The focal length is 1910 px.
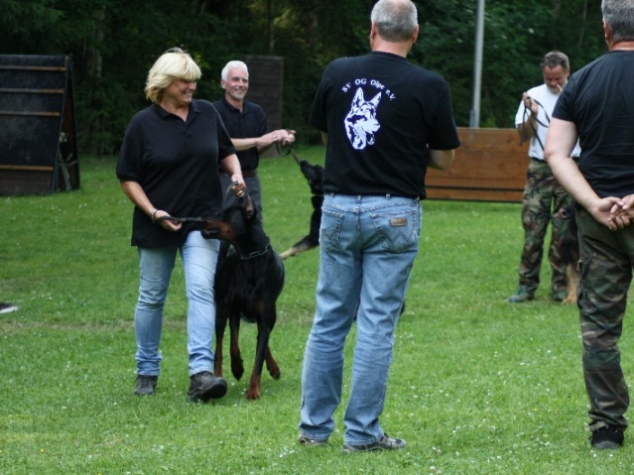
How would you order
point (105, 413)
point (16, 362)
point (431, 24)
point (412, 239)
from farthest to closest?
point (431, 24), point (16, 362), point (105, 413), point (412, 239)

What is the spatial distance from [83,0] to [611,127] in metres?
35.9

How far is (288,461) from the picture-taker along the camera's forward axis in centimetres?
819

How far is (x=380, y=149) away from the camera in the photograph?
8093 mm

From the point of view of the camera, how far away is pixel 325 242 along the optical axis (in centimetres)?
832

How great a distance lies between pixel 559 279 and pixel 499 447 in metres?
9.72

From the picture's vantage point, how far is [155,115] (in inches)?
446

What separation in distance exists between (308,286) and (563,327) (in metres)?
4.68

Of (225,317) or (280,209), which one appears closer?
(225,317)

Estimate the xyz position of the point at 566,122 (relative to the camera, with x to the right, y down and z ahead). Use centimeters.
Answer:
(112, -52, 856)

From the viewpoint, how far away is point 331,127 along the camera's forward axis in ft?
27.1

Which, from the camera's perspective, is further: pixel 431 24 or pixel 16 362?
pixel 431 24

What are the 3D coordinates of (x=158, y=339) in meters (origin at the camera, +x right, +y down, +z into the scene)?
(-0.98, 0.63, 11.73)

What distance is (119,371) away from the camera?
12.9 m

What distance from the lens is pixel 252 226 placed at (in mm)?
11629

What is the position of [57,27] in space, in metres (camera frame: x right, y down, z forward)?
(-5.34, -4.32, 39.13)

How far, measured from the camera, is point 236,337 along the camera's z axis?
12035 mm

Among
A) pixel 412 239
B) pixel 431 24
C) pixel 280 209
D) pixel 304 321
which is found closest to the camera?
pixel 412 239

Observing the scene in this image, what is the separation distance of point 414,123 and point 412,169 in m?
0.21

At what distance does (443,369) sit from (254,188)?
3.67 m

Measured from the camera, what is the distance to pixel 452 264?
879 inches

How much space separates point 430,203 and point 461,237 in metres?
8.05

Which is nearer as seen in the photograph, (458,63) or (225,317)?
(225,317)
